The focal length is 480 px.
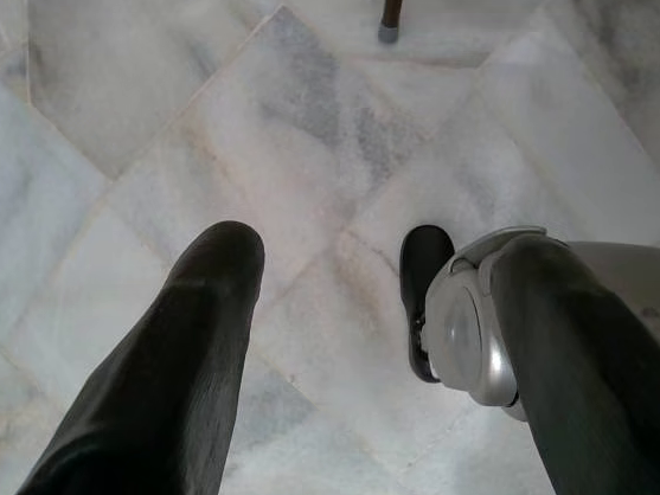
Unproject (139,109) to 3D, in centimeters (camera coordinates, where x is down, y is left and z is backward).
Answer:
(-18.9, 26.2, -65.4)

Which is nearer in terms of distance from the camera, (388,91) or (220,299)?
(220,299)

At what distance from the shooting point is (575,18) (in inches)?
23.45

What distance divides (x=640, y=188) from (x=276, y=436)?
569mm

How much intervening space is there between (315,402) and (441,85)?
1.457 feet

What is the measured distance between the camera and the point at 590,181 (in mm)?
598

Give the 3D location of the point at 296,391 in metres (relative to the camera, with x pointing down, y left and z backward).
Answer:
(0.190, 0.046, -0.641)

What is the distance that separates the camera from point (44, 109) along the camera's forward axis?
671mm

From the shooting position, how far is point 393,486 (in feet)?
2.066

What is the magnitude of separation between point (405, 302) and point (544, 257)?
0.514 m

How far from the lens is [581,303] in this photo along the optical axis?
7.3cm

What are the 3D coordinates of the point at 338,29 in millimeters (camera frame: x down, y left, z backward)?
(-287, -9, -620)

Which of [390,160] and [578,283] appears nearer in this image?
[578,283]

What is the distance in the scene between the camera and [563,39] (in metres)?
0.597

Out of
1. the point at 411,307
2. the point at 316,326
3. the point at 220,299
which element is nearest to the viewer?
the point at 220,299

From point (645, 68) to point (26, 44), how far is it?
32.66 inches

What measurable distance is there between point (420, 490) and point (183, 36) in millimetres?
681

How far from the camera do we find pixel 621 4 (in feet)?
1.936

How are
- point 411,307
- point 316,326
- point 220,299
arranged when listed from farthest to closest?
point 316,326, point 411,307, point 220,299

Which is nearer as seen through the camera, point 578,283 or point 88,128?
point 578,283

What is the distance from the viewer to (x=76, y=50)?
663mm

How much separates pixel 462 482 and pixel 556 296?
2.069ft

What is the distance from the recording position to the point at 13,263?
68.3cm
